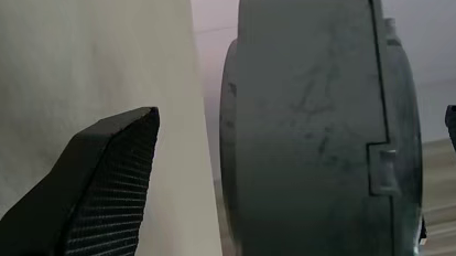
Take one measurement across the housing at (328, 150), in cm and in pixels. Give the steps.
Actual size ≈ 4.3 cm
Endpoints: (222, 156), (421, 145)
Size in the image = √((421 − 222)² + (156 − 145)²) = 199 px
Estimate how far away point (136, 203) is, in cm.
9.2
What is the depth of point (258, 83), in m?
0.09
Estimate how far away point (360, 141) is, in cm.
8.7
